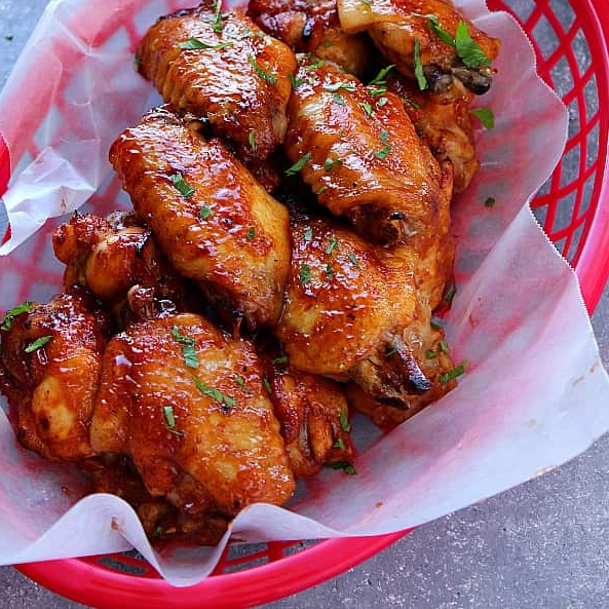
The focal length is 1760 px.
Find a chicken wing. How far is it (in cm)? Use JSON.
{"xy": [191, 417], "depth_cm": 50.7}
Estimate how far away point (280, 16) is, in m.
0.605
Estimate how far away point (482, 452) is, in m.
0.532
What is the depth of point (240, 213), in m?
0.532
